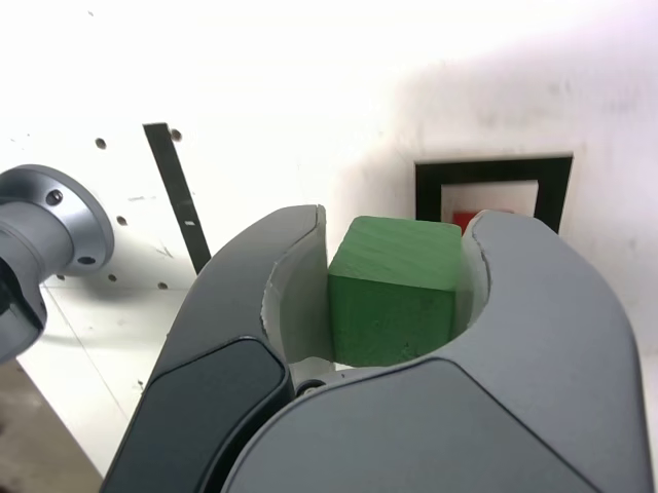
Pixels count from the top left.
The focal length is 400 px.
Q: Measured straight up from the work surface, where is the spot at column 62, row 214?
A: 2.0 cm
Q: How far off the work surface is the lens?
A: 26.3 cm
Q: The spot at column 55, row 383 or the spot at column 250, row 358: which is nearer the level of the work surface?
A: The spot at column 55, row 383
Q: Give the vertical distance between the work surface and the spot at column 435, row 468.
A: 23.5 cm
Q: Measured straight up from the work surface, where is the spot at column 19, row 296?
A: 8.3 cm
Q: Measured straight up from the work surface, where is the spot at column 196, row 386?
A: 22.3 cm
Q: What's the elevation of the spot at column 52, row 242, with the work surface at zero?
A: 3.8 cm
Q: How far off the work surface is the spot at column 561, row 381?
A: 22.1 cm
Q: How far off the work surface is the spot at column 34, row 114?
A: 0.0 cm
